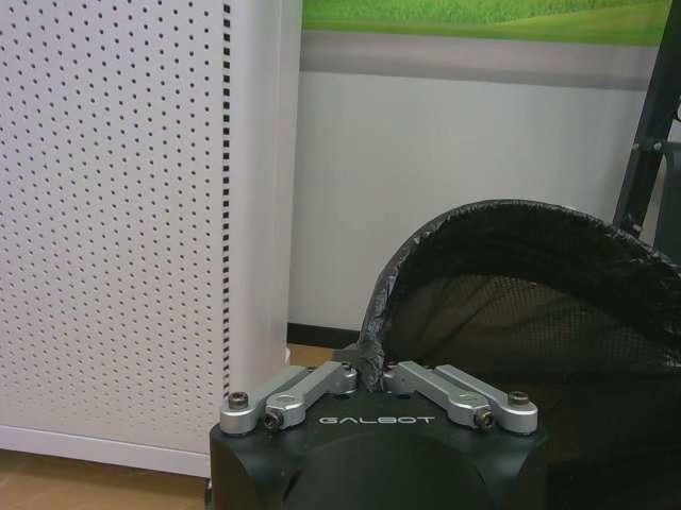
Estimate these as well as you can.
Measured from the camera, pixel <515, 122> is 92.5 centimeters away.
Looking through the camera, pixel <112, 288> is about 53.5 centimeters away.
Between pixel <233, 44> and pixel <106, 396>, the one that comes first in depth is pixel <233, 44>.
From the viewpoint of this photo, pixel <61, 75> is 46.4 centimeters away.
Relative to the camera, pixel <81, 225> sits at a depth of 51.4 centimeters.
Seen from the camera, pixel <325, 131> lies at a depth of 97.6 centimeters.
